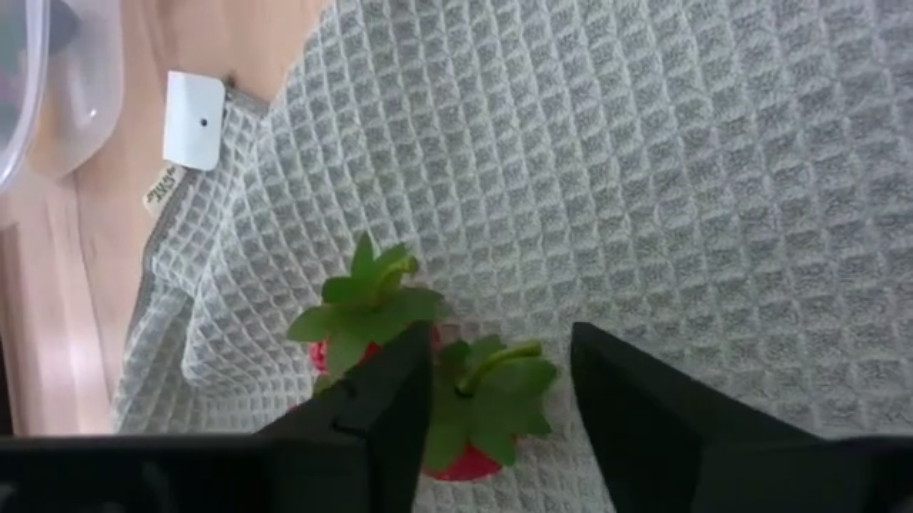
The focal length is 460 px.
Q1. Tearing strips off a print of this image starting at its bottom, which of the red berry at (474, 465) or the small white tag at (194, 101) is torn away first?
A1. the red berry

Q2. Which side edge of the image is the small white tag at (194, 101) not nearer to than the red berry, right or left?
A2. right

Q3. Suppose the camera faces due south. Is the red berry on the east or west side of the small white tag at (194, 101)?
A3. west

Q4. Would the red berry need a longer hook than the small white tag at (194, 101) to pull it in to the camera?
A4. no

